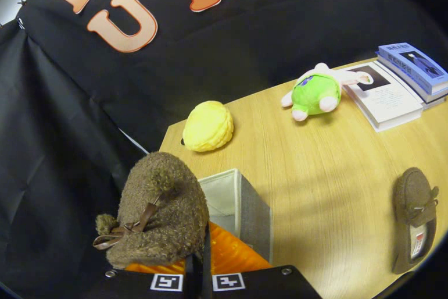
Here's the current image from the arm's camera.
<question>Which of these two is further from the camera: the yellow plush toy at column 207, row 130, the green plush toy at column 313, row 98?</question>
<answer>yellow plush toy</answer>
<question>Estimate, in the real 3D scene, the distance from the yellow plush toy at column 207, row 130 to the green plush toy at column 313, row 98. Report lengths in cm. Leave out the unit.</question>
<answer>28.6</answer>
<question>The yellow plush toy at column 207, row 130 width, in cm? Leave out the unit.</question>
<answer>13.7</answer>
